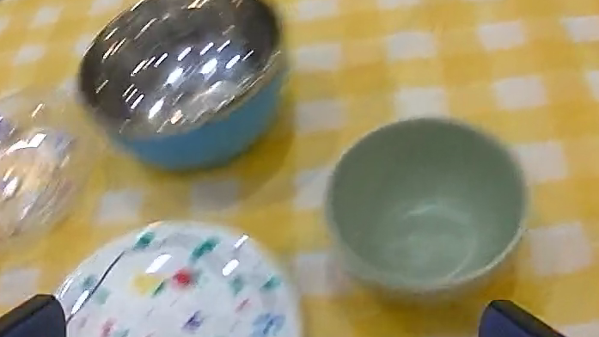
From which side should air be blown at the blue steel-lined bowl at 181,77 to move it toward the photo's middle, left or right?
Left
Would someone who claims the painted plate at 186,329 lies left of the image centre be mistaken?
No
